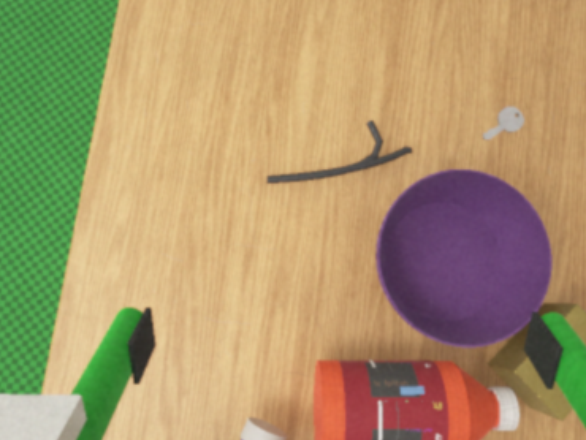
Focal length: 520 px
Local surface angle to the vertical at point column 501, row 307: 24°
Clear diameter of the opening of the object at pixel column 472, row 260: 12.7 centimeters
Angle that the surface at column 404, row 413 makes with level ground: 6°
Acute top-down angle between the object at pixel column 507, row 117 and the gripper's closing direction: 36°
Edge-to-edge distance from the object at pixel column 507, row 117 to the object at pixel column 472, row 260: 5.9 centimeters
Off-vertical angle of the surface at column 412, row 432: 75°
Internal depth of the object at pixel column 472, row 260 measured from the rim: 4.7 centimeters
